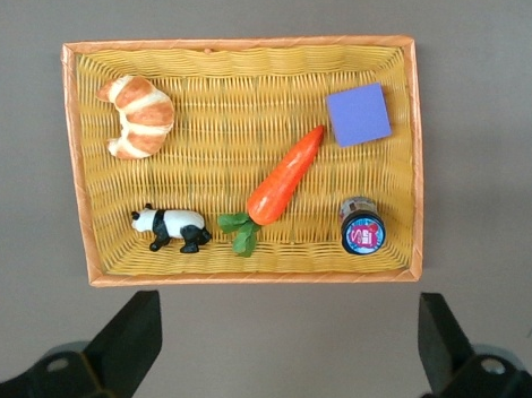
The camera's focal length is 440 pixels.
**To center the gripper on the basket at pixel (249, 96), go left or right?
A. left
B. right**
A

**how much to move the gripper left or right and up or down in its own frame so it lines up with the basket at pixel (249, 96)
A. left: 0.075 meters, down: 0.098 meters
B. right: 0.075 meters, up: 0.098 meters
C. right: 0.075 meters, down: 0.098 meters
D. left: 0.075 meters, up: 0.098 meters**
D

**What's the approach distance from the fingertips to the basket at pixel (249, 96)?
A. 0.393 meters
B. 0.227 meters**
A

